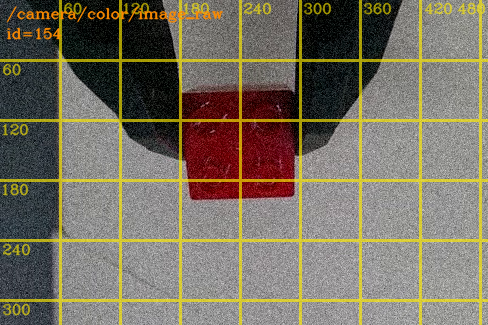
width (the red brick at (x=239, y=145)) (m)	0.030
